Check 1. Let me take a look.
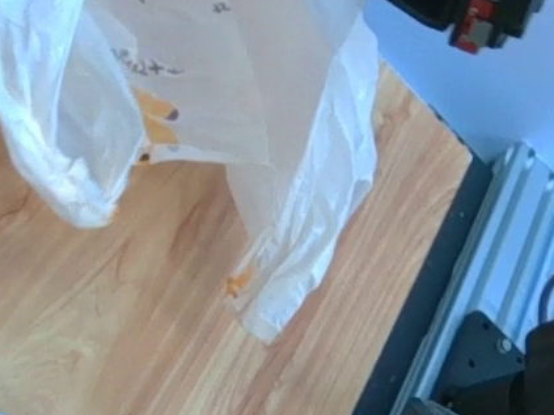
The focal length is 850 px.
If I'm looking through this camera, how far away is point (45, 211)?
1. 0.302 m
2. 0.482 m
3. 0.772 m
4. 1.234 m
2
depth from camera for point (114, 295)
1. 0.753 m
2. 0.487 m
2
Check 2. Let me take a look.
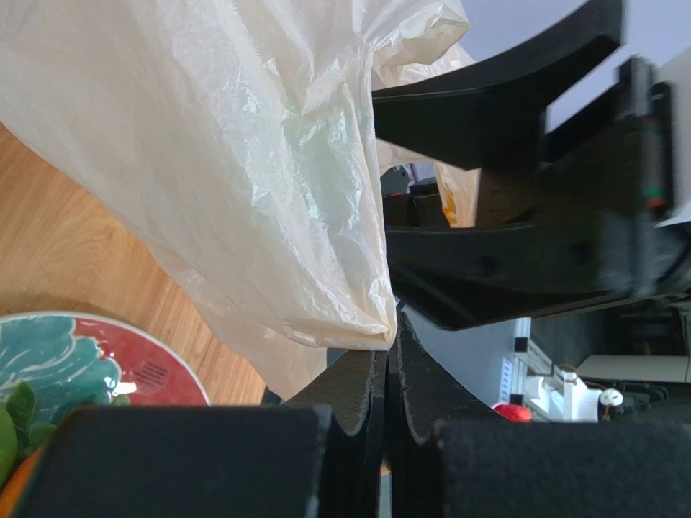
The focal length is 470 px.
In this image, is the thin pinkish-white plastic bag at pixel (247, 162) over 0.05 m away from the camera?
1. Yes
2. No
1
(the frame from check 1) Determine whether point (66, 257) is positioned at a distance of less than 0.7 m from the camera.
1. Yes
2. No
1
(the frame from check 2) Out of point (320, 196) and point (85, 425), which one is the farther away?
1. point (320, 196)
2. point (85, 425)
1
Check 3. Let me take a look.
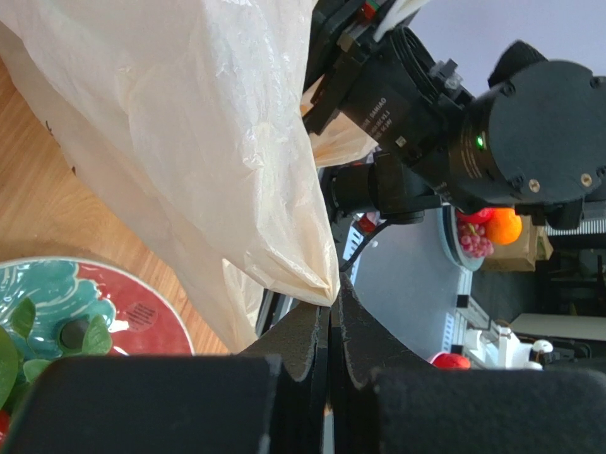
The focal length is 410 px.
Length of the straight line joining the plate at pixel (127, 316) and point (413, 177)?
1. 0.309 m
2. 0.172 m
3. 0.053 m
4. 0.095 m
1
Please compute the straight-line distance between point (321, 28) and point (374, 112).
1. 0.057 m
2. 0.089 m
1
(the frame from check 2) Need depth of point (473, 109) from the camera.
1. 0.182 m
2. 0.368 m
1
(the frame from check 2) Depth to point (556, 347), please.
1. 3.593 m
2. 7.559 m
1
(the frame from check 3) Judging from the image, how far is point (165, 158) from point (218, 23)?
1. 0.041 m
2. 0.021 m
1
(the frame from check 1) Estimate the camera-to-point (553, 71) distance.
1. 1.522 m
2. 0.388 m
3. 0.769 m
3
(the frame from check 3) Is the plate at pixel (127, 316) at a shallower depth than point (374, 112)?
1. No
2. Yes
1
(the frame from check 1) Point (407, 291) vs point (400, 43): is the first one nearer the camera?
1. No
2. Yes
2
